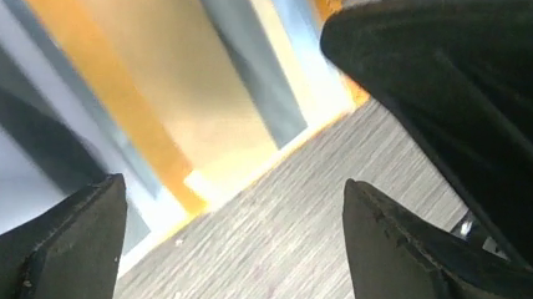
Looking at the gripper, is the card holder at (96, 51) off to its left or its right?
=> left
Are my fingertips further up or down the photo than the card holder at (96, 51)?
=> down
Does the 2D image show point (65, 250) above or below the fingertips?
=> below
